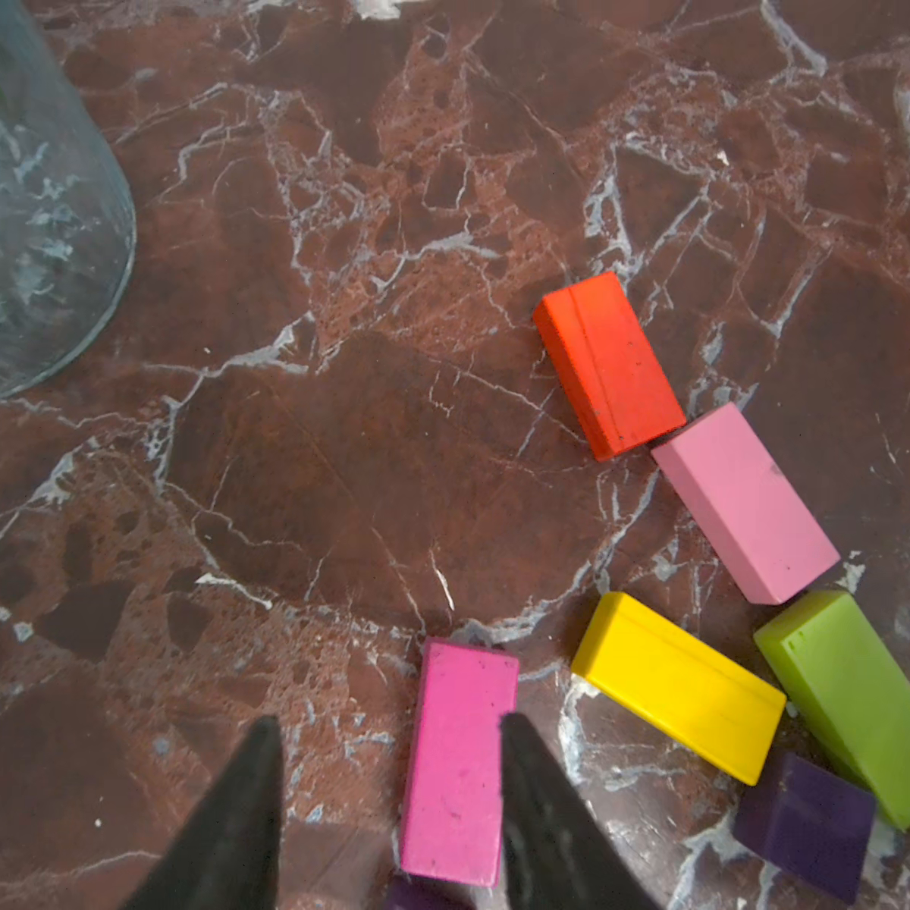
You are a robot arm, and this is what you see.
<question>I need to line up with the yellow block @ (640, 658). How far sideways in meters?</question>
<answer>0.080m to the right or so.</answer>
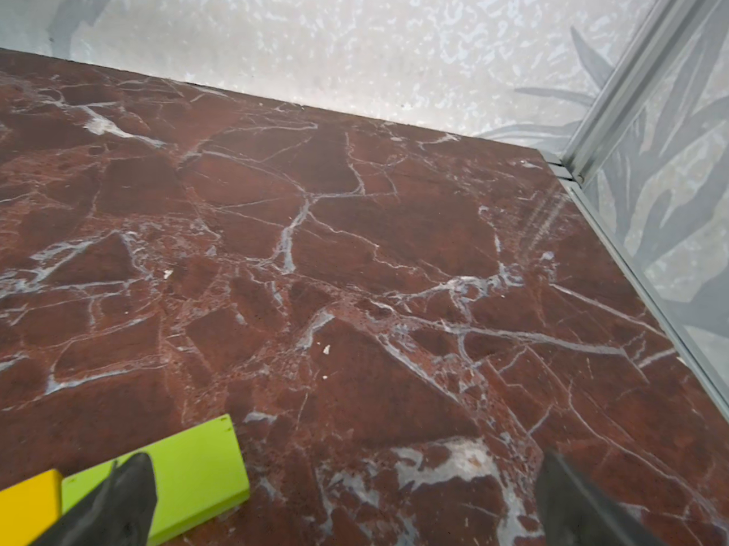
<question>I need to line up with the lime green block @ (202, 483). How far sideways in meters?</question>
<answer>0.054m to the left or so.</answer>
